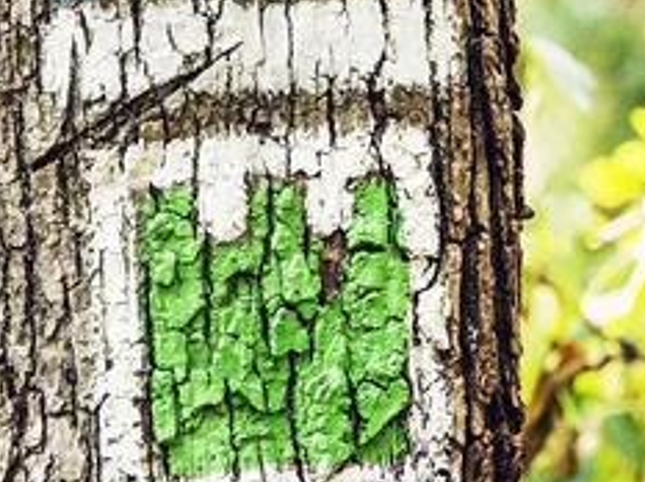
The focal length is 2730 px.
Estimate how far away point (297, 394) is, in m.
0.69
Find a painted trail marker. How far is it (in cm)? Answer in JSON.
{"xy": [256, 123], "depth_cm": 68.9}
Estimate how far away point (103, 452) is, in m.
0.69
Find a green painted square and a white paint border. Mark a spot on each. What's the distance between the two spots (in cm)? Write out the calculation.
Green painted square: pixel (275, 333), depth ≈ 69.3 cm
White paint border: pixel (225, 222), depth ≈ 69.1 cm
Gap in the image plane ≈ 3.1 cm
Depth gap = 69.3 - 69.1 = 0.2 cm
Total distance = sqrt(gap in the image plane^2 + depth gap^2) = sqrt(3.1^2 + 0.2^2) = 3.1 cm
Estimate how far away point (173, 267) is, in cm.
69.1
